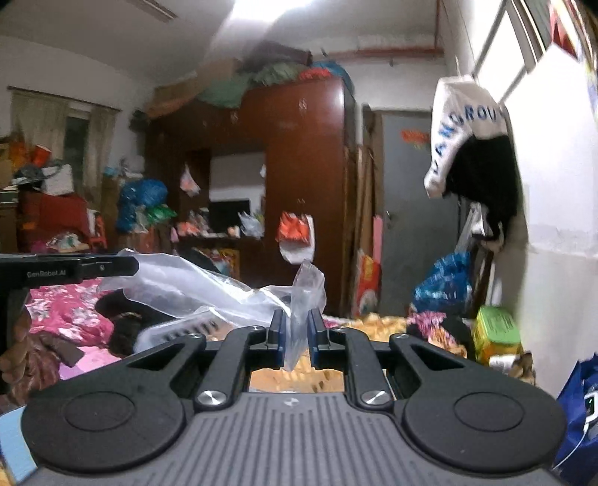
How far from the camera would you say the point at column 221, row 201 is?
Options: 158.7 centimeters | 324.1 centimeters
324.1 centimeters
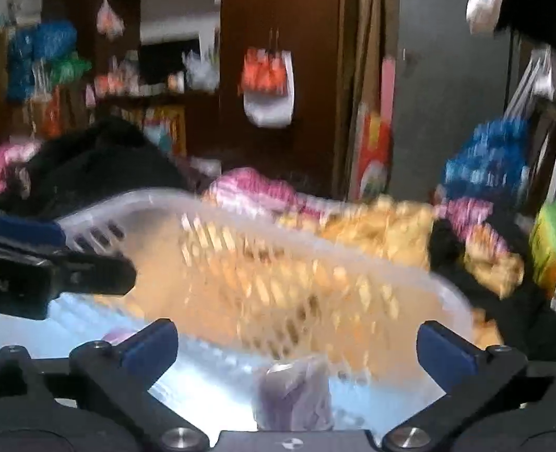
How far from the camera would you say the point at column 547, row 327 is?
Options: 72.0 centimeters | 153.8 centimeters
72.0 centimeters
